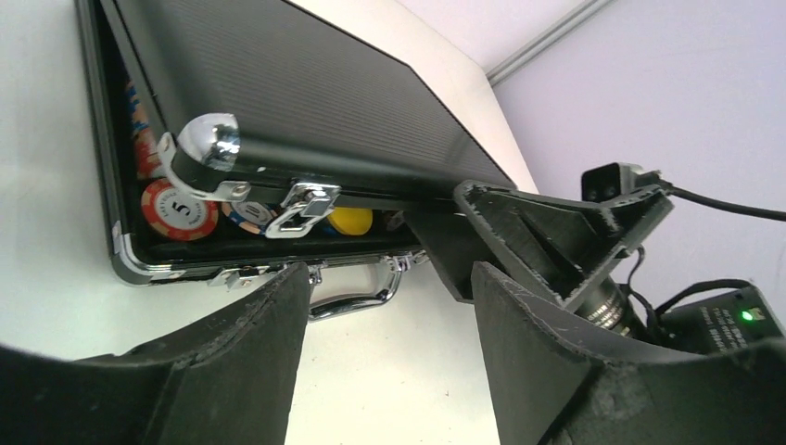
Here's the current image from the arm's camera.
1. how far to the metal handle near [339, 305] from the fingertips
(Unit: centimeters)
15.4 cm.
2. Give the distance from the end effector fingertips to the silver latch near [307, 204]. (Unit: centimeters)
6.1 cm.
